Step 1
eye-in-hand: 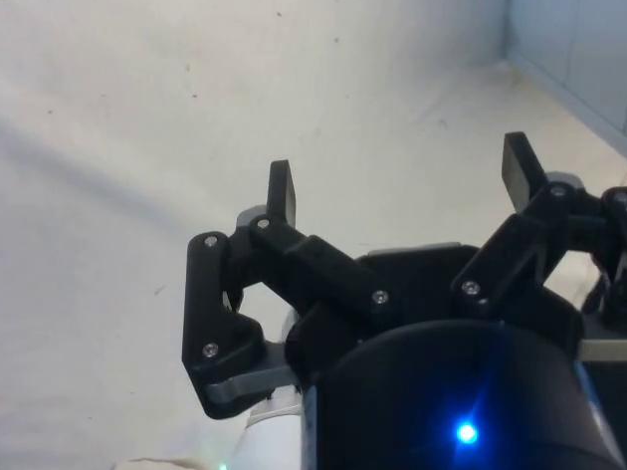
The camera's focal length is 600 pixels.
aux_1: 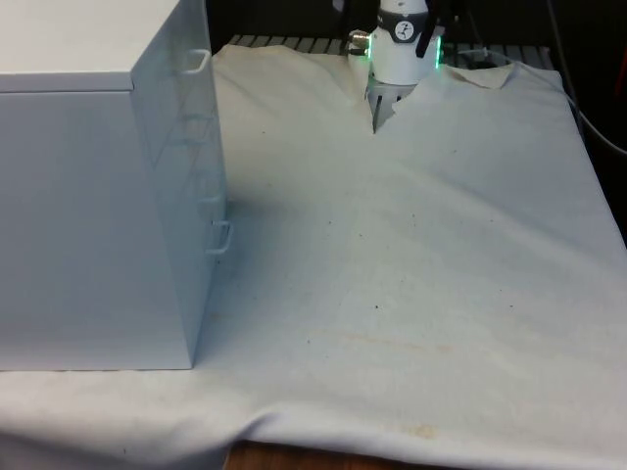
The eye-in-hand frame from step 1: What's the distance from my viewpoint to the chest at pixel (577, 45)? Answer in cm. 45.6 cm
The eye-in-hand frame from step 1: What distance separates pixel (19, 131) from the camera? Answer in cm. 50.1 cm
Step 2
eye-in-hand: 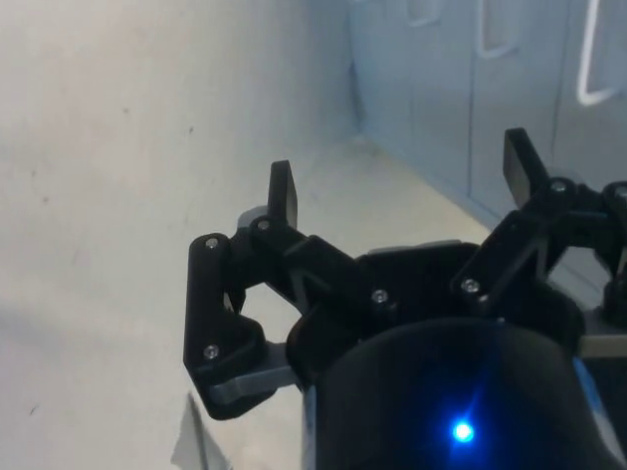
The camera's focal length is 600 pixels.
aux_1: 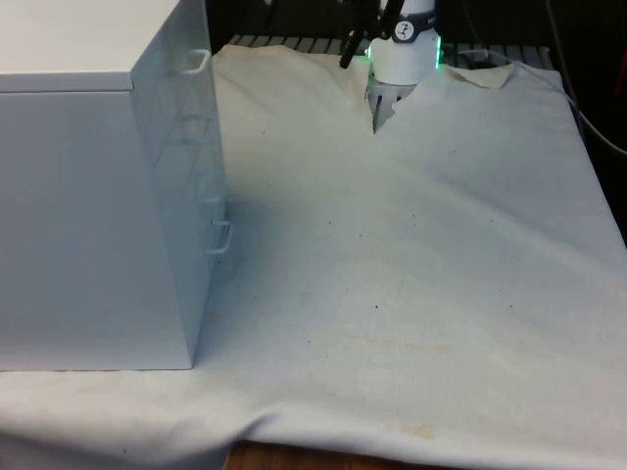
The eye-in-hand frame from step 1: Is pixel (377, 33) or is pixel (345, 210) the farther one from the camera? pixel (345, 210)
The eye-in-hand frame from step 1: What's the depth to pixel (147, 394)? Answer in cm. 74.3 cm
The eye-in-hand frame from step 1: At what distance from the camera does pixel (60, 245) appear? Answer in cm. 57.9 cm
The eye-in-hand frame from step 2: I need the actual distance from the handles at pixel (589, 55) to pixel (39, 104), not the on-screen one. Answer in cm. 37.7 cm
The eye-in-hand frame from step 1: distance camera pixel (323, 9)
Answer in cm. 50.4 cm
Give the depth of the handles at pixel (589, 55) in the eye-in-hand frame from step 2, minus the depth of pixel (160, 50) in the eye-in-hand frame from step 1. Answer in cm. -20.3 cm
